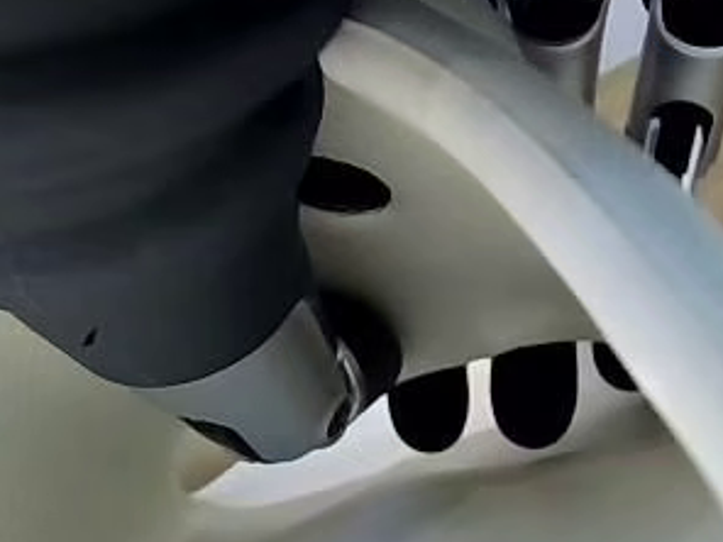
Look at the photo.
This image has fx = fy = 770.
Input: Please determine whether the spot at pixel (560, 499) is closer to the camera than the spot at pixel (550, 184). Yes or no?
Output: No.
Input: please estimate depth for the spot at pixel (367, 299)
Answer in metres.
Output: About 0.109 m.
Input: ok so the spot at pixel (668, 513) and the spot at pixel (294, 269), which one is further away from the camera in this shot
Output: The spot at pixel (668, 513).
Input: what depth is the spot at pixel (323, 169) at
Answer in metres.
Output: About 0.091 m.
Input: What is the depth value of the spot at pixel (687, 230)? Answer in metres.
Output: About 0.057 m.
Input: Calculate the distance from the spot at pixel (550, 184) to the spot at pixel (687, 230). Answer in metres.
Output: About 0.011 m.
